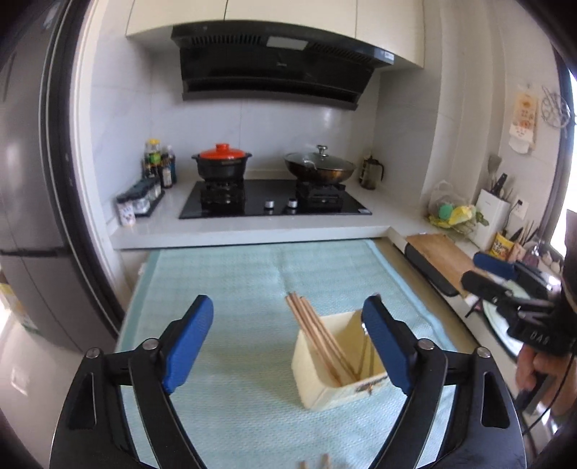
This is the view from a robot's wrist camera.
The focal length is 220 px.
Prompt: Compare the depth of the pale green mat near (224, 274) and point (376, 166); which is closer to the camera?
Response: pale green mat near (224, 274)

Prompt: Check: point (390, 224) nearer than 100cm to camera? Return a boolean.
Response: true

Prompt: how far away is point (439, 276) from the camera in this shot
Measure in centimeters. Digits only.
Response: 55.0

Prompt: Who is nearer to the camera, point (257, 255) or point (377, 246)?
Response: point (257, 255)

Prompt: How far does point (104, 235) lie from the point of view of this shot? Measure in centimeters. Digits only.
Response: 54.3

